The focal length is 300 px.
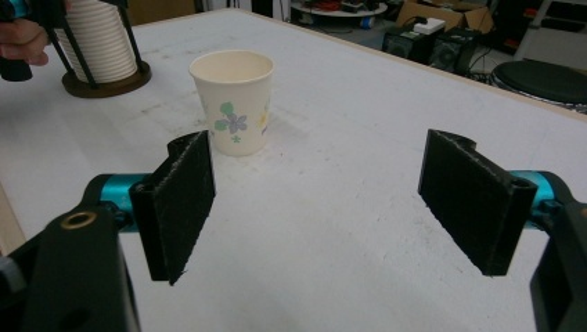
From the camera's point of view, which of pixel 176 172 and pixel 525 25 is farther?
pixel 525 25

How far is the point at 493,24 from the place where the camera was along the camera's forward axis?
2.306 metres

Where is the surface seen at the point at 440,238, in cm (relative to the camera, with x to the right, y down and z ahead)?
(11.0, 5.4, 22.3)

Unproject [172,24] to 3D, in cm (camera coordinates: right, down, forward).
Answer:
(-24.9, -29.3, 61.9)

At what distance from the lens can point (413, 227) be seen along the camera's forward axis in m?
0.230

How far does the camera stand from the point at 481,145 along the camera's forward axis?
1.028ft

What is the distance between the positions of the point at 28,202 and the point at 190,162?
0.777ft

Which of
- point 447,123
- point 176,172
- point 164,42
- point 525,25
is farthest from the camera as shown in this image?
point 525,25

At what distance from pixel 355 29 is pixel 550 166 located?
2936mm

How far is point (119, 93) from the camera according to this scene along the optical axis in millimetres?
379

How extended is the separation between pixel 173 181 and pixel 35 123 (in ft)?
1.167

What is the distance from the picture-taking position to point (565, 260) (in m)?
0.060

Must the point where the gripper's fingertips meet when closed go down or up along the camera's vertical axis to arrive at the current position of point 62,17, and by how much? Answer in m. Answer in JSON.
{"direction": "up", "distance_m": 0.116}

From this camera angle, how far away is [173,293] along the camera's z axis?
186mm

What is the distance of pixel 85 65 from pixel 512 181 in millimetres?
430

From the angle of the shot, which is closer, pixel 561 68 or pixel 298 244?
pixel 298 244

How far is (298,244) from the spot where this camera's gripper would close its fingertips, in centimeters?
11.6

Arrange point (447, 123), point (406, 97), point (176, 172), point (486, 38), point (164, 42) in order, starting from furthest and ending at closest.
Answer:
point (486, 38) > point (164, 42) > point (406, 97) > point (447, 123) > point (176, 172)

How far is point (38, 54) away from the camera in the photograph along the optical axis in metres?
0.289

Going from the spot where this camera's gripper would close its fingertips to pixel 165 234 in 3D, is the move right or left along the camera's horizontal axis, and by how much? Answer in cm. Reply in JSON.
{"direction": "left", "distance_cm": 4.1}

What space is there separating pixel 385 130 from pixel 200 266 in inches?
9.26

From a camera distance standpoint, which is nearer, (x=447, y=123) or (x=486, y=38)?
(x=447, y=123)

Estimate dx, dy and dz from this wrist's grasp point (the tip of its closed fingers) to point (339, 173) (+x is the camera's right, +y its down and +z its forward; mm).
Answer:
(34, 1, 163)

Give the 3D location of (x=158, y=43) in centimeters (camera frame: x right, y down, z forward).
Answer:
(-23.8, -21.6, 52.9)

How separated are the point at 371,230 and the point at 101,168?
24.4 cm

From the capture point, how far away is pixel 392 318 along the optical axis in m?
0.178

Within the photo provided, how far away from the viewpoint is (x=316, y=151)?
30.0 centimetres
